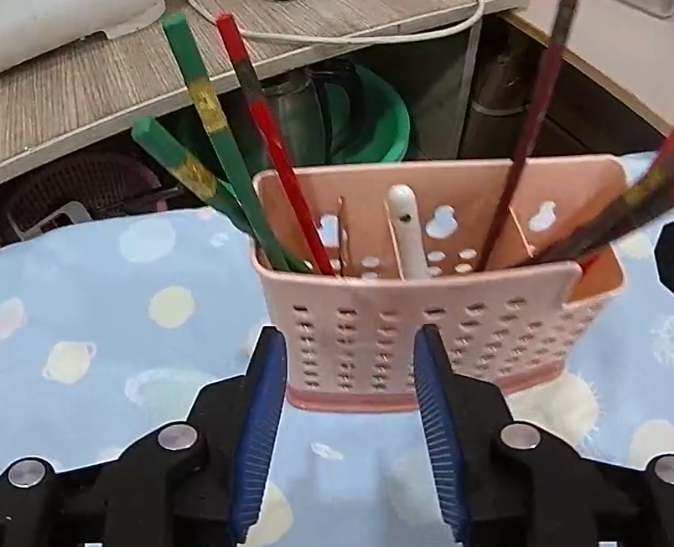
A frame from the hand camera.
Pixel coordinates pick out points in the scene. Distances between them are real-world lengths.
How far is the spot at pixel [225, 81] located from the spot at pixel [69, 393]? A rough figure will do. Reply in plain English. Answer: Straight-line distance, the spot at pixel [225, 81] to the spot at pixel [69, 393]: 29 cm.
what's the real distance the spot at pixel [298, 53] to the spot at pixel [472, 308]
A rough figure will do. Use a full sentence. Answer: The straight-line distance between the spot at pixel [298, 53] and the spot at pixel [472, 308] is 32 cm.
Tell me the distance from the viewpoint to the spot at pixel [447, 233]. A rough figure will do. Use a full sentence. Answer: The spot at pixel [447, 233] has a depth from the camera of 28 cm.
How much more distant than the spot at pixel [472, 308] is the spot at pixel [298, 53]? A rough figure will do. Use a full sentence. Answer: Along the viewing axis, the spot at pixel [298, 53] lies beyond the spot at pixel [472, 308] by 22 cm.
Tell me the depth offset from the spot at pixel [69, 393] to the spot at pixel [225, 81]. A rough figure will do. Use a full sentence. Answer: The distance from the camera to the spot at pixel [225, 81] exceeds that to the spot at pixel [69, 393] by 11 cm.
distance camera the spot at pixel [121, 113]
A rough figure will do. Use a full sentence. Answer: Judging by eye, the spot at pixel [121, 113] is 40 cm from the camera.
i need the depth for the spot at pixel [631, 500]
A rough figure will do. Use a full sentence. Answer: The z-distance from the camera to the spot at pixel [631, 500] is 7 cm.
